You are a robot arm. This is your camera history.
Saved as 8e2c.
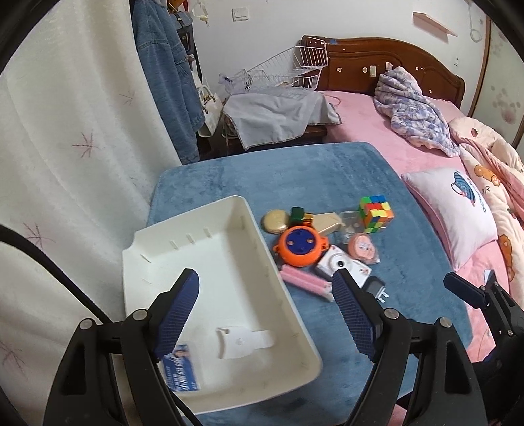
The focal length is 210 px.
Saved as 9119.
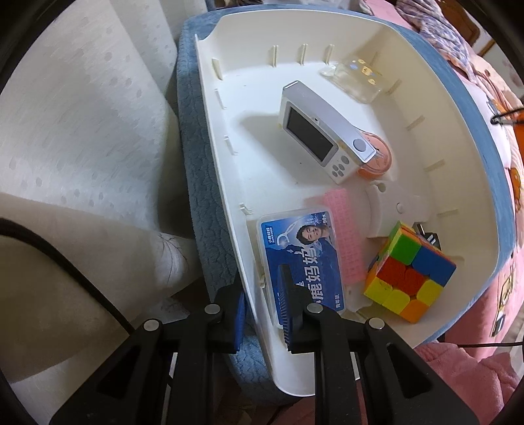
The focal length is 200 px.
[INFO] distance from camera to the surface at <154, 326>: 2.4in
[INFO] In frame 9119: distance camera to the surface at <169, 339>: 2.3in
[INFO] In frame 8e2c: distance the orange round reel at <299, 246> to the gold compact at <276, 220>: 3.1in
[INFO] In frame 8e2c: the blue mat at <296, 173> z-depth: 19.7in
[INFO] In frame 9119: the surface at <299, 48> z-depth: 7.6in
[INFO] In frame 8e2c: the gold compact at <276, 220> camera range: 15.8in
